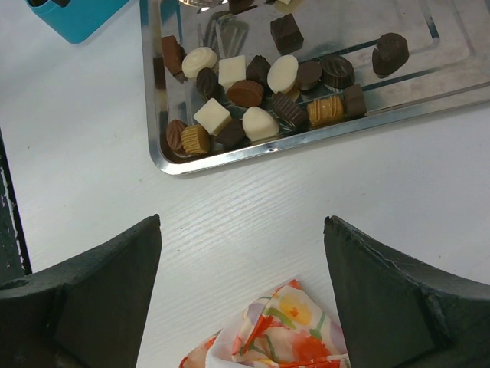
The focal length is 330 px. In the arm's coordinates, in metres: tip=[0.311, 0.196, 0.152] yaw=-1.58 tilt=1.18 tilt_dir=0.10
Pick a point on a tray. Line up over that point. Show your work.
Tray: at (477, 49)
Where the gripper would land: (284, 249)
Offset right in the picture ≈ 0.171 m
Offset up in the picture ≈ 0.165 m
Picture right, in the arm's axes = (cos(yaw), sin(yaw)) = (cos(-1.58), sin(-1.58)) = (-0.009, -1.000)
Picture up, in the arm's axes = (-sin(yaw), cos(yaw)) = (1.000, -0.009)
Move = offset right × picture right + offset up × picture up = 0.171 × (-0.009, -1.000) + 0.165 × (1.000, -0.009) = (0.163, -0.172) m
New position = tip + move = (0.311, 0.196) + (0.163, -0.172) = (0.474, 0.024) m
Distance to move = √(0.163² + (-0.172)²) = 0.237 m
Already lined up (within 0.02 m)? 0.237 ≥ 0.02, so no
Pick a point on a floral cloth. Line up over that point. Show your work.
Floral cloth: at (290, 337)
Where the gripper would land: (284, 249)
Offset right in the picture ≈ 0.004 m
Offset up in the picture ≈ -0.067 m
Picture right, in the arm's axes = (cos(yaw), sin(yaw)) = (cos(-1.58), sin(-1.58)) = (-0.009, -1.000)
Picture up, in the arm's axes = (-sin(yaw), cos(yaw)) = (1.000, -0.009)
Move = offset right × picture right + offset up × picture up = 0.004 × (-0.009, -1.000) + (-0.067) × (1.000, -0.009) = (-0.067, -0.003) m
New position = tip + move = (0.311, 0.196) + (-0.067, -0.003) = (0.244, 0.193) m
Distance to move = √((-0.067)² + (-0.003)²) = 0.067 m
Already lined up (within 0.02 m)? 0.067 ≥ 0.02, so no
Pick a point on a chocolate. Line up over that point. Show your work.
Chocolate: at (391, 50)
Where the gripper would land: (284, 249)
Offset right in the picture ≈ 0.100 m
Offset up in the picture ≈ 0.166 m
Picture right, in the arm's axes = (cos(yaw), sin(yaw)) = (cos(-1.58), sin(-1.58)) = (-0.009, -1.000)
Picture up, in the arm's axes = (-sin(yaw), cos(yaw)) = (1.000, -0.009)
Move = offset right × picture right + offset up × picture up = 0.100 × (-0.009, -1.000) + 0.166 × (1.000, -0.009) = (0.165, -0.101) m
New position = tip + move = (0.311, 0.196) + (0.165, -0.101) = (0.476, 0.095) m
Distance to move = √(0.165² + (-0.101)²) = 0.193 m
Already lined up (within 0.02 m)? 0.193 ≥ 0.02, so no
